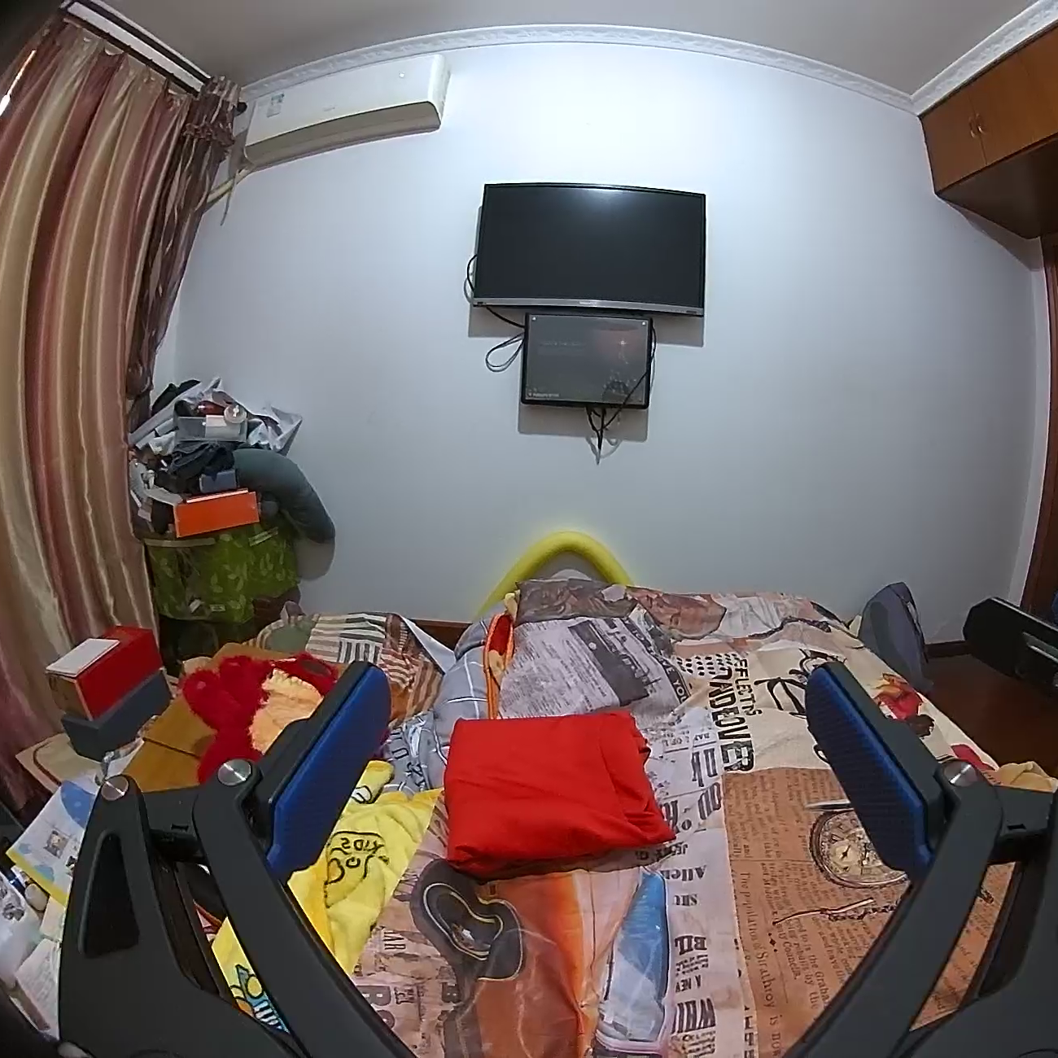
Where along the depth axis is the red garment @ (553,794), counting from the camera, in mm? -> Maybe 475 mm.
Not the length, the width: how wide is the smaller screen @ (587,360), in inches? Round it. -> Probably around 16 in.
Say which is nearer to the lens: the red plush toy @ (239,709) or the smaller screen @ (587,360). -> The nearer one is the red plush toy.
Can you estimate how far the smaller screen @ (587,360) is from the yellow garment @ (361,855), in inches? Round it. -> 54 in
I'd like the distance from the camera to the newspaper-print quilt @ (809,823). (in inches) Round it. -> 17 in from the camera.
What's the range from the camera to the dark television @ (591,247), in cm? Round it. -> The dark television @ (591,247) sits about 138 cm away.
